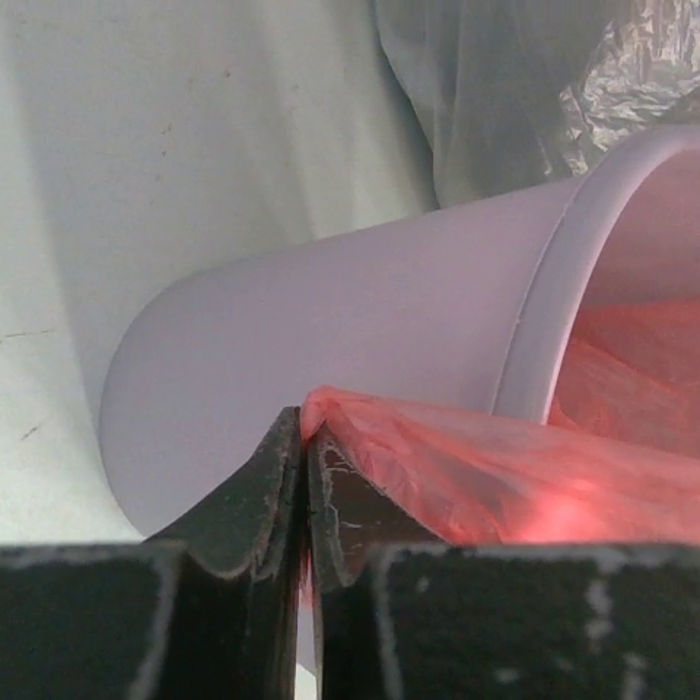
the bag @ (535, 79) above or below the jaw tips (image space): Above
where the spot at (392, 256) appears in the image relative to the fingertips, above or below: Above
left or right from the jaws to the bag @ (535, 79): Right
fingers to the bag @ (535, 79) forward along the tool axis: 25.9 cm
